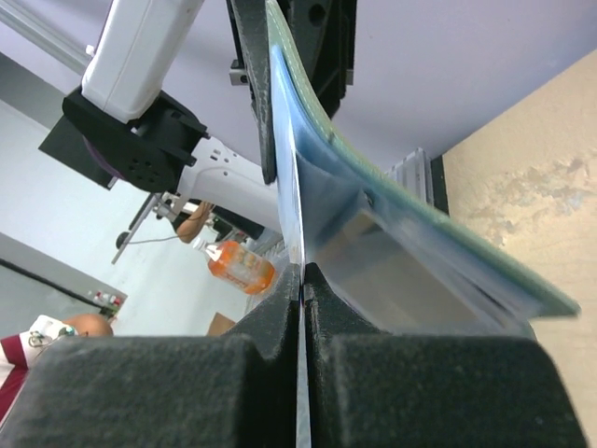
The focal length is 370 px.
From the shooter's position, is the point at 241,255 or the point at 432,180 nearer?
the point at 432,180

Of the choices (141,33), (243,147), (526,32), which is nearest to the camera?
(141,33)

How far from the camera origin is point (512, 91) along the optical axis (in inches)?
22.78

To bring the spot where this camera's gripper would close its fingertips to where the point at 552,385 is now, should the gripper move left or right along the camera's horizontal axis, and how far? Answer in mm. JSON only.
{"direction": "right", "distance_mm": 23}

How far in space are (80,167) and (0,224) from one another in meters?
1.817

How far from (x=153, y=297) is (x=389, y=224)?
114.10 inches

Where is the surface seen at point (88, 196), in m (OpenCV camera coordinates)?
(-1.631, -0.244, 2.733)

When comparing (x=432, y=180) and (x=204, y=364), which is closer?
(x=204, y=364)

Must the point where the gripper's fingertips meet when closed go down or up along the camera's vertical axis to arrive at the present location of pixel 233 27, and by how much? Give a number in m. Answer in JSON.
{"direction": "up", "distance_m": 0.119}

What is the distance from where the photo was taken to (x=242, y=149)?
773mm

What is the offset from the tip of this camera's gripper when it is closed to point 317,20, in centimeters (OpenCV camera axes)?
(0.7, -11.7, 2.7)

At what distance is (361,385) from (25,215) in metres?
3.100

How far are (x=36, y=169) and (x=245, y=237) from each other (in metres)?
2.070

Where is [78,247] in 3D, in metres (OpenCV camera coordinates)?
(-1.606, 0.134, 2.578)

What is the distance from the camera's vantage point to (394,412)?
1.18 inches

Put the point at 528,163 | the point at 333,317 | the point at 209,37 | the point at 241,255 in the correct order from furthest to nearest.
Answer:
the point at 241,255, the point at 209,37, the point at 528,163, the point at 333,317

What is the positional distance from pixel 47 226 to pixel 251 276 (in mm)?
2320

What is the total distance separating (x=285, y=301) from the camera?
3.90 inches

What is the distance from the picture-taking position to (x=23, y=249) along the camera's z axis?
2435 millimetres

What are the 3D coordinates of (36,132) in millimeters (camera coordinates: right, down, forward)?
(-2006, -724, 2707)

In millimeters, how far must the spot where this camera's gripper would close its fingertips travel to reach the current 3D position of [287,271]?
21

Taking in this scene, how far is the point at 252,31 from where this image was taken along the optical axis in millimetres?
177

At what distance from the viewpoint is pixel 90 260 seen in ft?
8.510

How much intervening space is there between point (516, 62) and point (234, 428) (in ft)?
2.192

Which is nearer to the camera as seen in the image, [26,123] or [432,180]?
[432,180]

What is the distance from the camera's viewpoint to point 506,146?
52.2cm

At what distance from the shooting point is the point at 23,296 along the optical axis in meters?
2.427
